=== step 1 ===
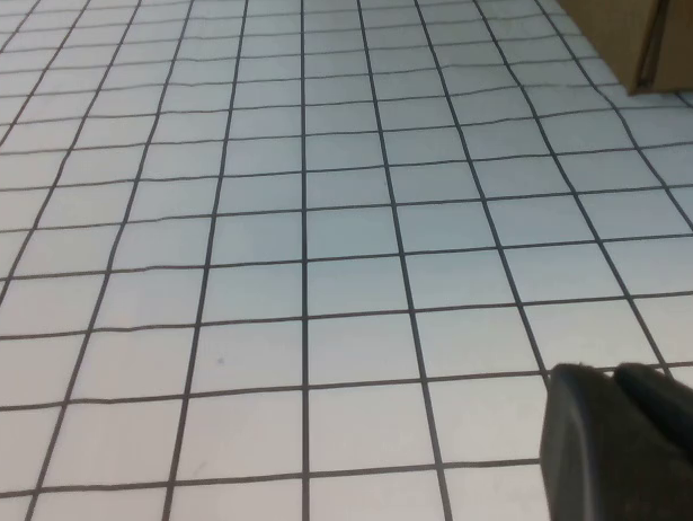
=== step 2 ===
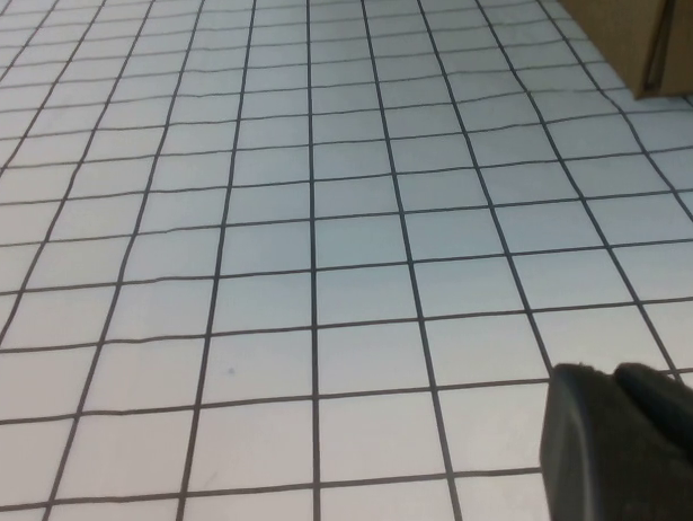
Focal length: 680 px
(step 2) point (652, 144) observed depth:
15.9 in
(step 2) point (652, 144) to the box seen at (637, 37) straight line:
3.1 in
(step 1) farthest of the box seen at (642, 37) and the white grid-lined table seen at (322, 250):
the box
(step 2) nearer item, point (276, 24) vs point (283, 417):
point (283, 417)
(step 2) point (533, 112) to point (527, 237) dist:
5.1 in
